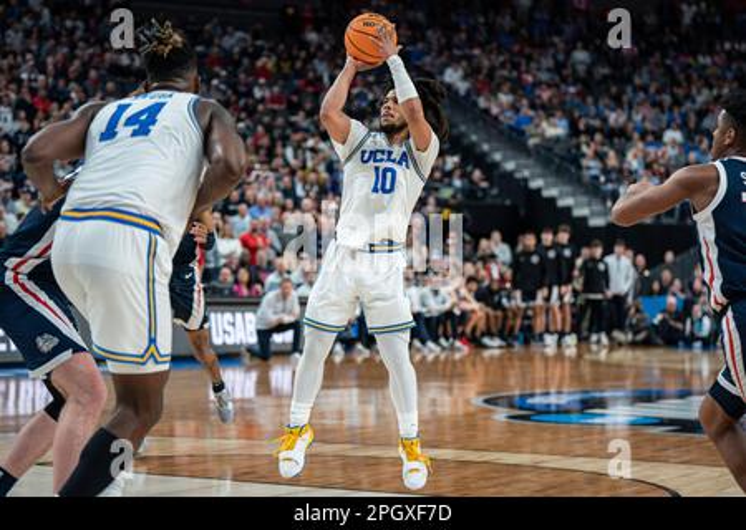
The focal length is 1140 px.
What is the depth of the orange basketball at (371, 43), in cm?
589.1
